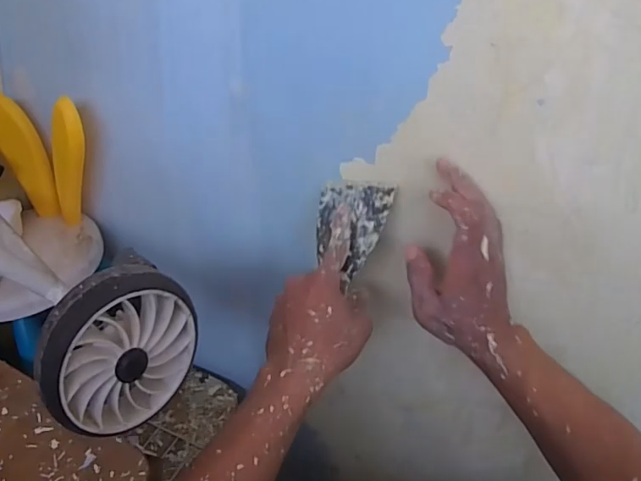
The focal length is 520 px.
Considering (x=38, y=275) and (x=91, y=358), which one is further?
(x=38, y=275)

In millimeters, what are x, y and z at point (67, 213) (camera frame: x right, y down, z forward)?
(-347, -34, 654)

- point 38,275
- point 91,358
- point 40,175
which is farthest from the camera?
point 40,175

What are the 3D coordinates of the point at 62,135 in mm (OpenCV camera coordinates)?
(-311, -122, 563)

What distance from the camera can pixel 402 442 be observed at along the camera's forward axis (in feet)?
2.163

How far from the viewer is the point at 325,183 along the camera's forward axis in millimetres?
510

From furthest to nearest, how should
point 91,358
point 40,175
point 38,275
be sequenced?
point 40,175, point 38,275, point 91,358

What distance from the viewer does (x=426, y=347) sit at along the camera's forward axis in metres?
0.567

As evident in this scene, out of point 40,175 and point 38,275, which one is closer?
point 38,275

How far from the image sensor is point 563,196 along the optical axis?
42.3 centimetres

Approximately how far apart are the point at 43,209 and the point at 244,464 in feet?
1.712

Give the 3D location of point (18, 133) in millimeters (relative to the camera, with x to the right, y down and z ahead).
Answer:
(-426, -145, 633)

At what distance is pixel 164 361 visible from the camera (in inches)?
14.06

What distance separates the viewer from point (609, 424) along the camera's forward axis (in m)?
0.329

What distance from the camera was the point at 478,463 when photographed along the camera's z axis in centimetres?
62.0

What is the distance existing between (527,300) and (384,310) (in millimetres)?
157

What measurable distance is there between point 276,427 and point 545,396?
0.680ft

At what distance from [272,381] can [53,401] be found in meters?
0.169

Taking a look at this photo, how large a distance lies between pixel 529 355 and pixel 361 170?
22.8cm

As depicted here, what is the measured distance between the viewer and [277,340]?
16.69 inches

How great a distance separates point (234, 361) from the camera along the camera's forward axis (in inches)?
28.44

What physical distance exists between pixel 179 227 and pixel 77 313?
0.350 metres
